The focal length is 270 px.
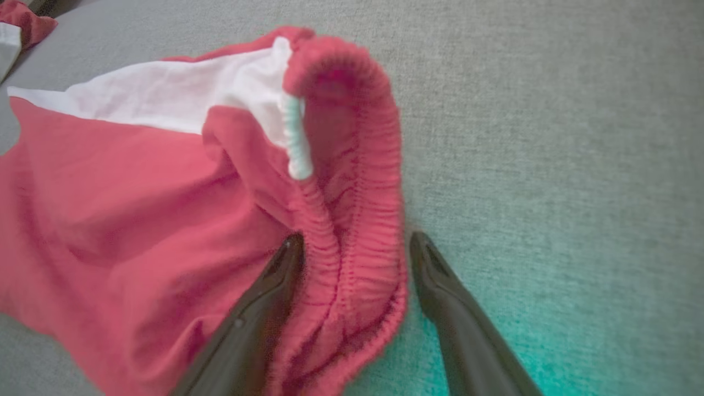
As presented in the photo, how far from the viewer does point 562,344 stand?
79mm

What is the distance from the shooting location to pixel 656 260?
79mm

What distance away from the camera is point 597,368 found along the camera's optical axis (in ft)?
0.246

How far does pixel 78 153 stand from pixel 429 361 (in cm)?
18.5

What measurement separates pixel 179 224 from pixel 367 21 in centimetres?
13.6

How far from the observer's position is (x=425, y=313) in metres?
0.084

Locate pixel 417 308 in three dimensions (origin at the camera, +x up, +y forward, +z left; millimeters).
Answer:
(-30, 93, -22)

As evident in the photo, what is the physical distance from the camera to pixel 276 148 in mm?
82

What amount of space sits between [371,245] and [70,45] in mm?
380

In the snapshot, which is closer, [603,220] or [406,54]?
[603,220]

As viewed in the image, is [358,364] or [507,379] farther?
[358,364]

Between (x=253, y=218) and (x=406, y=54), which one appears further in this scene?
(x=406, y=54)

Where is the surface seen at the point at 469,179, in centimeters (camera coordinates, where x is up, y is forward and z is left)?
(1.5, 9.9, -4.3)

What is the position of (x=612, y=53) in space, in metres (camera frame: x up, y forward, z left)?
(0.067, 0.103, -0.105)

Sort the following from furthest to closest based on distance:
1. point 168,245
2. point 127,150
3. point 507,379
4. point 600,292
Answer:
point 127,150 → point 168,245 → point 600,292 → point 507,379

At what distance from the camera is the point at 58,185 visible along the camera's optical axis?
12.0cm

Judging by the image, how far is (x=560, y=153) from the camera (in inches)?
3.74

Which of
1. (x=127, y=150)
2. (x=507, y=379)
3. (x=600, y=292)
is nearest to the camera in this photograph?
(x=507, y=379)

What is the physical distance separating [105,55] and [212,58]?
180mm

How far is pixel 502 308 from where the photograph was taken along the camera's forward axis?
0.279ft

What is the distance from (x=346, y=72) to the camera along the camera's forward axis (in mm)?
67

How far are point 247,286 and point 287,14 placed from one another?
0.164 meters

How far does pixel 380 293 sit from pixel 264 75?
0.076 meters
